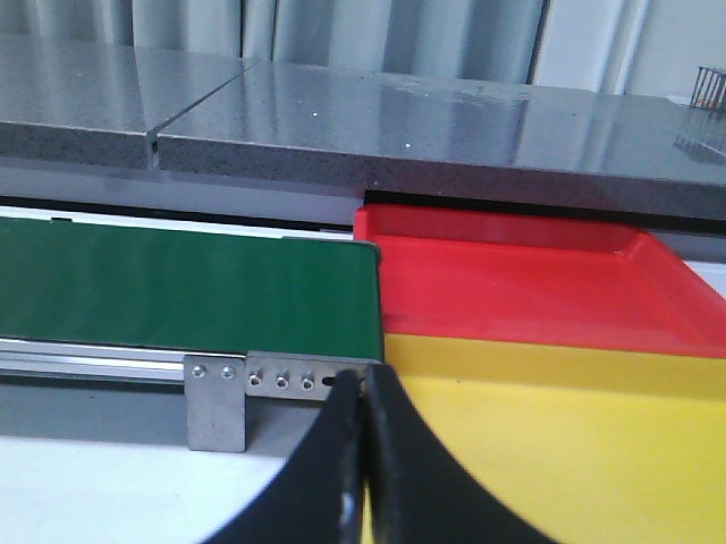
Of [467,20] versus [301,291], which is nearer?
[301,291]

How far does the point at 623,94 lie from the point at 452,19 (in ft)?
1.233

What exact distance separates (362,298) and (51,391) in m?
0.211

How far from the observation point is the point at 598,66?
3.671 feet

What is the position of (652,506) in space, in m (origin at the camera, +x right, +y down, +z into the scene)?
(0.166, 0.140, 0.320)

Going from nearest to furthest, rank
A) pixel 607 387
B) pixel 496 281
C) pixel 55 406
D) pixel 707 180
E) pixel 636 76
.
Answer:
1. pixel 55 406
2. pixel 607 387
3. pixel 496 281
4. pixel 707 180
5. pixel 636 76

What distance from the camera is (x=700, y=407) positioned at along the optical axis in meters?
0.403

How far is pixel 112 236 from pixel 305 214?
0.247m

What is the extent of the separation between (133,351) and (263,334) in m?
0.070

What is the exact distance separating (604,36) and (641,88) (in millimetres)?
137

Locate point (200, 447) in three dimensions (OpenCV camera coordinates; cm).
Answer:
(-9.4, 11.1, 33.0)

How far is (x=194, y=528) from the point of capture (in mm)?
287

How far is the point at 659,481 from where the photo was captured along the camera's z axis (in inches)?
13.25

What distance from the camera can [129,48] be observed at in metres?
1.089

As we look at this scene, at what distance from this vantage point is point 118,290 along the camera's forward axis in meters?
0.353

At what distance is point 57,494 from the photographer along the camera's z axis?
11.74 inches

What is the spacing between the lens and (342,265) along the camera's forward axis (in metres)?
0.408

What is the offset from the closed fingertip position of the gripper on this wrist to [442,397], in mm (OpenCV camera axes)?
(55, 65, 273)

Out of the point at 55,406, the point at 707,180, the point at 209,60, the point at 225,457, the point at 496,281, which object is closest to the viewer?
the point at 225,457

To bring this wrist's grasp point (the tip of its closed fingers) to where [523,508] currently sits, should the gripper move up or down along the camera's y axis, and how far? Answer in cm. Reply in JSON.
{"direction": "down", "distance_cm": 10.6}

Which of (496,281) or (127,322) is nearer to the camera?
(127,322)

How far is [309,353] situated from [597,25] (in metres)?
1.048

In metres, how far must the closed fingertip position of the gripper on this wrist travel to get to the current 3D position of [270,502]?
0.050

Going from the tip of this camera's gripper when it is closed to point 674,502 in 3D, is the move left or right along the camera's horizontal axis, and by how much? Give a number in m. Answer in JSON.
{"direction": "right", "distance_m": 0.178}

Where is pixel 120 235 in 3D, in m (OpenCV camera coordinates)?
(-0.180, -0.018, 0.422)

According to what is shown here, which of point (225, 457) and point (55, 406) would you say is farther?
point (55, 406)

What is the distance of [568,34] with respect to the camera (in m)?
1.105
